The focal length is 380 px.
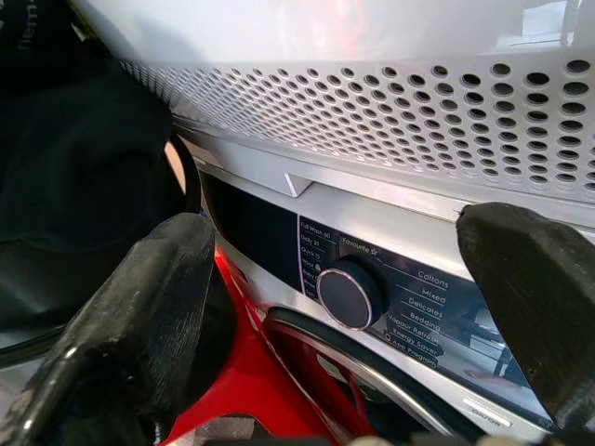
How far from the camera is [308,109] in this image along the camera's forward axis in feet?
0.528

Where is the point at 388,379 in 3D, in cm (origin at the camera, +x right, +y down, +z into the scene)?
(7.3, 13.0, 29.4)

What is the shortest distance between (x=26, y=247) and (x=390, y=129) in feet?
0.689

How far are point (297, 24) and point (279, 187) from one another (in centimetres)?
17.2

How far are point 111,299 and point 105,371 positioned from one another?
0.036 ft

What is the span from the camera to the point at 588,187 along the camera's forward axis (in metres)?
0.116

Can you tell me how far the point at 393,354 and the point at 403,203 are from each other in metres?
0.143

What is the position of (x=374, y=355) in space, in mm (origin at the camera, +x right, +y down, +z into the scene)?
(63, 114, 302)

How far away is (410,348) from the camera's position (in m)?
0.259

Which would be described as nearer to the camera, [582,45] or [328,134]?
[582,45]

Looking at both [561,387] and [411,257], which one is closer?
[561,387]

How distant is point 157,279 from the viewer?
0.064 meters

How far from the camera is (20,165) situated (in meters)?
0.189

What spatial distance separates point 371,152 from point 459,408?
20.2cm

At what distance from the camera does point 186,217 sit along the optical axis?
0.090m

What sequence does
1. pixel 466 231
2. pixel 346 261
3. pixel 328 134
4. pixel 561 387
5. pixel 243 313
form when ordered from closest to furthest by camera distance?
pixel 561 387 → pixel 466 231 → pixel 328 134 → pixel 346 261 → pixel 243 313

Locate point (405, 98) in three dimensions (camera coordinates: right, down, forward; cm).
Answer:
(3.6, -3.9, 12.2)

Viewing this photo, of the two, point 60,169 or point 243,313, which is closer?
point 60,169

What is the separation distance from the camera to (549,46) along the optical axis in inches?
3.20

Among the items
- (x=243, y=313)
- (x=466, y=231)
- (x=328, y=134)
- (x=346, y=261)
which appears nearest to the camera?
(x=466, y=231)

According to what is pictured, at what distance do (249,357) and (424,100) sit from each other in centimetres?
37.8

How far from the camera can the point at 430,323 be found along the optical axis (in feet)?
0.748

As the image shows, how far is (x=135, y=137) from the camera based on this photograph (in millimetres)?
230
